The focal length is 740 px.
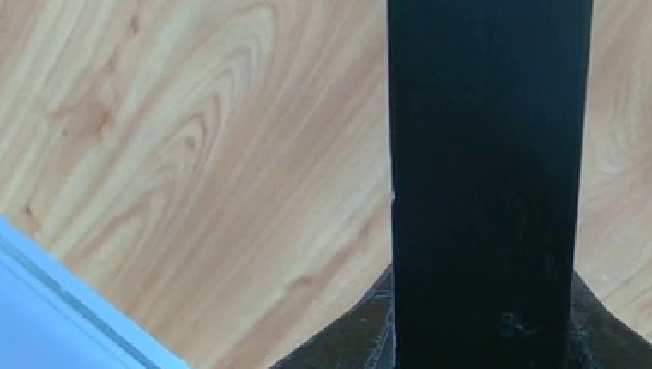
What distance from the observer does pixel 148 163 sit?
51.0 centimetres

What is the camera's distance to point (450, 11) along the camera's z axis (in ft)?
0.24

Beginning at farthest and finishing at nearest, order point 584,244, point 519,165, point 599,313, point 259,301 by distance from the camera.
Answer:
point 259,301
point 584,244
point 599,313
point 519,165

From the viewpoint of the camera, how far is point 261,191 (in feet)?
1.60

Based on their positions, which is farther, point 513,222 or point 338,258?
point 338,258

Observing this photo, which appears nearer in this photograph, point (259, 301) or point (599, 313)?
point (599, 313)

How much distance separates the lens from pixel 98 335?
23.75 inches

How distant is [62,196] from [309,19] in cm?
21.6

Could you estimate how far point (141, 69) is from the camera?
491mm

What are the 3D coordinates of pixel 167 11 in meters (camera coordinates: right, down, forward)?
(-0.092, -0.104, 0.473)

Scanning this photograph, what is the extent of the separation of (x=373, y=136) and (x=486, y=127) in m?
0.38

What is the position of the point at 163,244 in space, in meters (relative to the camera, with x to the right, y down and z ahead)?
(-0.103, 0.040, 0.526)

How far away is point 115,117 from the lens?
508 millimetres

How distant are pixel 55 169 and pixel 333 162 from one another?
192 millimetres

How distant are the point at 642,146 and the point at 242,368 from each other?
310 mm

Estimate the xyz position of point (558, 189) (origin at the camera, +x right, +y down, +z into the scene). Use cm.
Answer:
(2.5, 0.1, 7.7)

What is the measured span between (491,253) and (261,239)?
16.65 inches

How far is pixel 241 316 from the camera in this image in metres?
0.52

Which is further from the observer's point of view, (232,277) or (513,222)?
(232,277)

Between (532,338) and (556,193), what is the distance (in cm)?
1.9

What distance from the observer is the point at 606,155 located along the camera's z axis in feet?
1.33

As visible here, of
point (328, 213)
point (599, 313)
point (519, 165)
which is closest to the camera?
point (519, 165)

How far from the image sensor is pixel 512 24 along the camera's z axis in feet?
0.24
